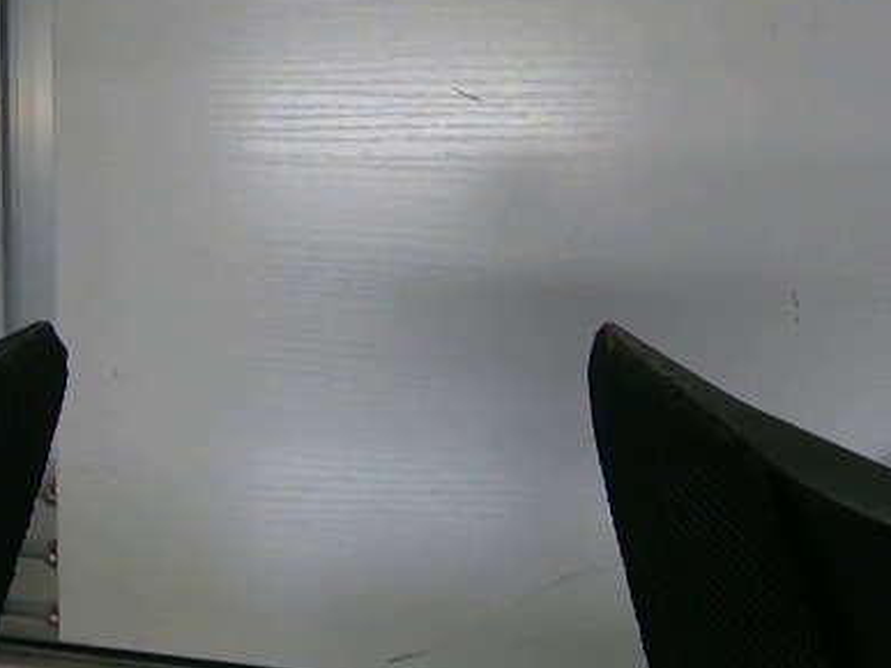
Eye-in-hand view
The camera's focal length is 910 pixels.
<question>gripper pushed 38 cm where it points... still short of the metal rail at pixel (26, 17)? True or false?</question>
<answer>False</answer>
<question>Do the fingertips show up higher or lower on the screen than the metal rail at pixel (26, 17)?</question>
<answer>Lower</answer>
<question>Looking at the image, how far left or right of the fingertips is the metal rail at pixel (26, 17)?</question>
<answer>Left by 13.6 cm</answer>
